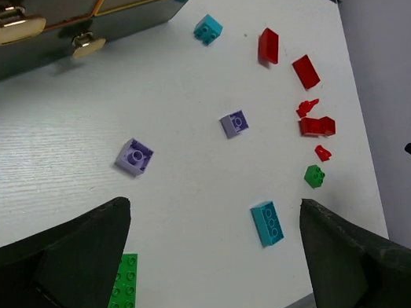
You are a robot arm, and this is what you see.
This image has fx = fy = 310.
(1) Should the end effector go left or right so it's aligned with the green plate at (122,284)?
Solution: left
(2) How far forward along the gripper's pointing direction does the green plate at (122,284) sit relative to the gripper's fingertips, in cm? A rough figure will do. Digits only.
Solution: 4
